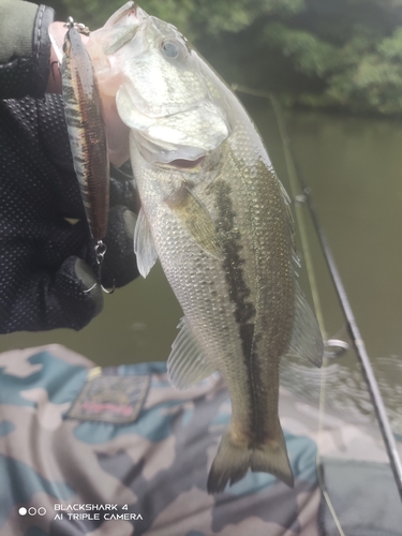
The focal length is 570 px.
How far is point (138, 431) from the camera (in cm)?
40.6
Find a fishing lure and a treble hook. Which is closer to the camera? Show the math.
Fishing lure: pixel (87, 135), depth ≈ 23.0 cm
Treble hook: pixel (100, 261), depth ≈ 27.2 cm
Compare the depths: 23.0 < 27.2
Answer: fishing lure
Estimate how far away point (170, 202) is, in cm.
26.1
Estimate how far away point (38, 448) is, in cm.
38.0
